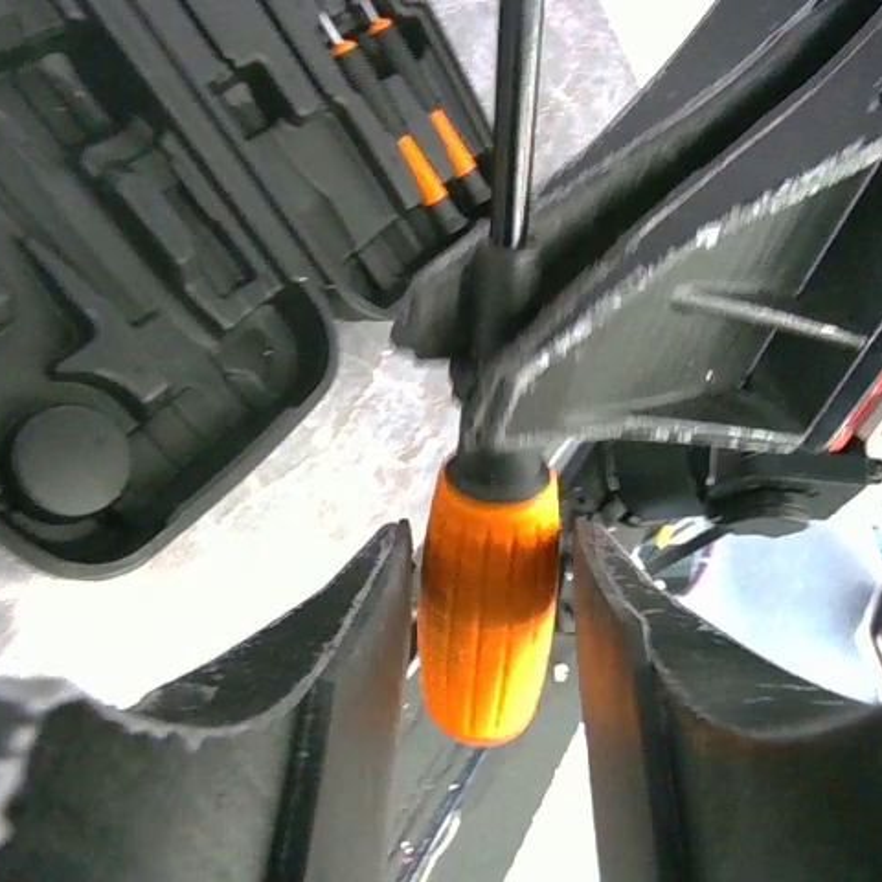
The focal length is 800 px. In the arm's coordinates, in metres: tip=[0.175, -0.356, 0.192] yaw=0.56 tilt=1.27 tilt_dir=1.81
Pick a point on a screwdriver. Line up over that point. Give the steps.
Screwdriver: at (390, 41)
Going straight down, the gripper lands at: (122, 593)
Error right in the image ≈ 0.077 m
Error up in the image ≈ 0.250 m
Image right, in the arm's axes = (cos(yaw), sin(yaw)) = (cos(0.56), sin(0.56)) = (0.847, 0.531)
Image up, in the arm's axes = (-sin(yaw), cos(yaw)) = (-0.531, 0.847)
Move = error right × image right + error up × image up = 0.077 × (0.847, 0.531) + 0.250 × (-0.531, 0.847) = (-0.068, 0.253) m
New position = tip + move = (0.175, -0.356) + (-0.068, 0.253) = (0.107, -0.103) m
Distance to move = √((-0.068)² + 0.253²) = 0.262 m
Lined up already (within 0.02 m)? 0.262 ≥ 0.02, so no
